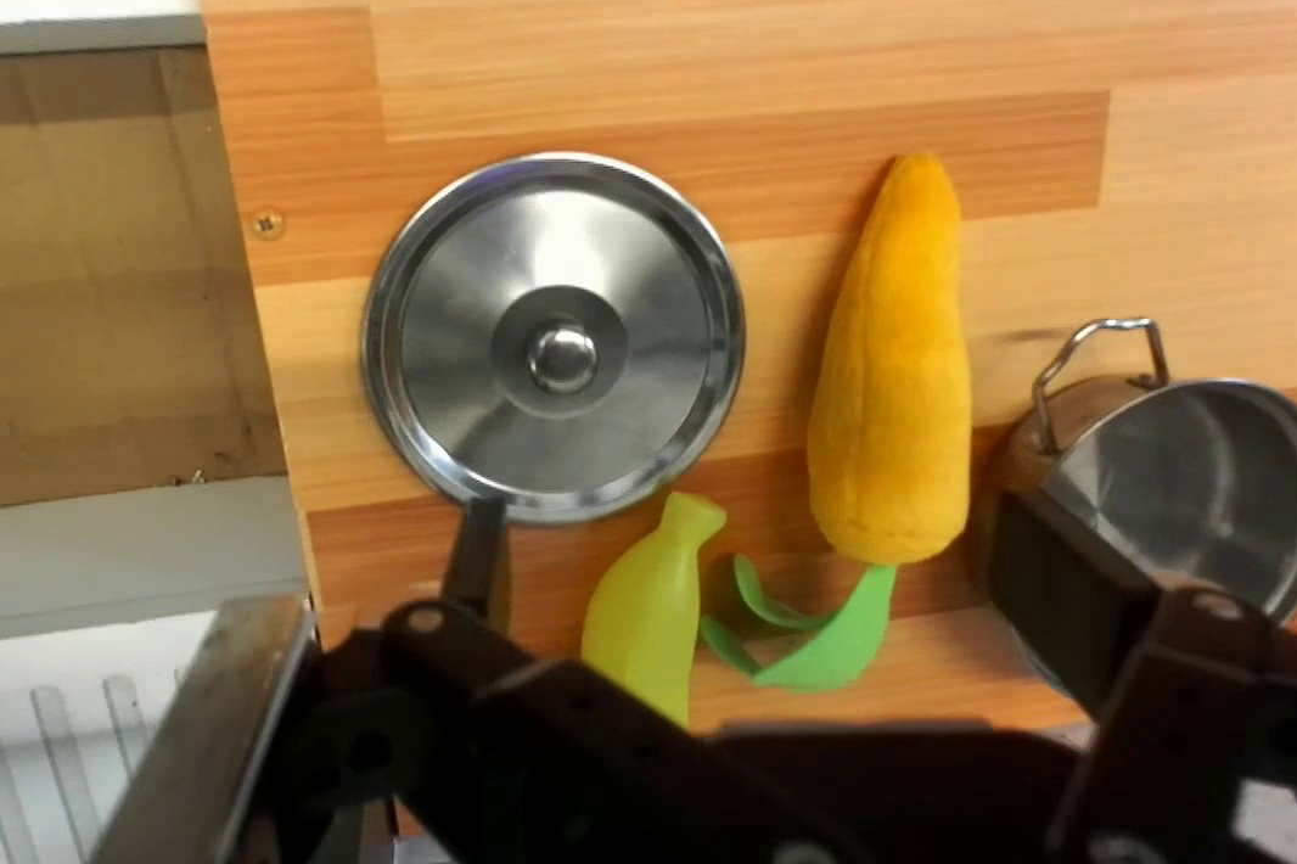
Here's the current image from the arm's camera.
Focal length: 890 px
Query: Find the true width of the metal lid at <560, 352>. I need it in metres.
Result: 0.099 metres.
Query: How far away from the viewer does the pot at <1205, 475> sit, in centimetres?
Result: 24.5 centimetres.
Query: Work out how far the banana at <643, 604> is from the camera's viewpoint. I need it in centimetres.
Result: 24.2 centimetres.
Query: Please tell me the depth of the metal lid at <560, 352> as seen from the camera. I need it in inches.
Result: 9.2 inches.
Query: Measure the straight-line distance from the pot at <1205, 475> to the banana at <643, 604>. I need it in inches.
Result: 6.2 inches.
